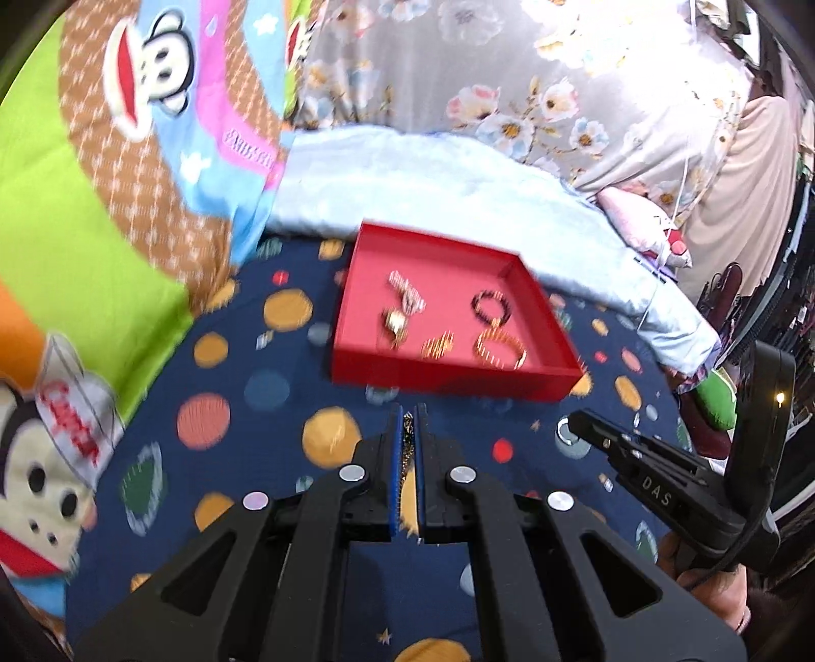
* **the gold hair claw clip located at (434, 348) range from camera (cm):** 32.5
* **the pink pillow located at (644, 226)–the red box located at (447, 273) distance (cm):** 93.2
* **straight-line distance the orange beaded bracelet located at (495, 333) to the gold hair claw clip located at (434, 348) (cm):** 8.5
